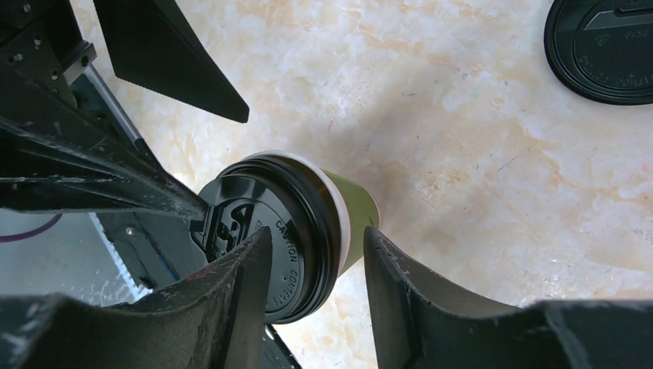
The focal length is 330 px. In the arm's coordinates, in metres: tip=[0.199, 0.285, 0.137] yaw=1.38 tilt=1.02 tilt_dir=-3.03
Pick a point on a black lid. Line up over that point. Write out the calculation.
Black lid: at (259, 195)
Where the gripper would land: (322, 232)
Offset right in the image ~ -0.028 m
Offset up in the image ~ 0.017 m
Image right, in the arm's axes = (cos(yaw), sin(yaw)) = (cos(1.38), sin(1.38)) = (0.190, 0.982)
Image up, in the arm's axes = (-sin(yaw), cos(yaw)) = (-0.982, 0.190)
Move = offset right * image right + offset up * image up = -0.028 * (0.190, 0.982) + 0.017 * (-0.982, 0.190) = (-0.022, -0.024) m
Goal = tip + move = (0.199, 0.285) + (-0.022, -0.024) = (0.177, 0.261) m
Length of the move = sqrt((-0.022)**2 + (-0.024)**2) = 0.033 m
Lined up before the move (within 0.02 m)? 0.033 >= 0.02, so no
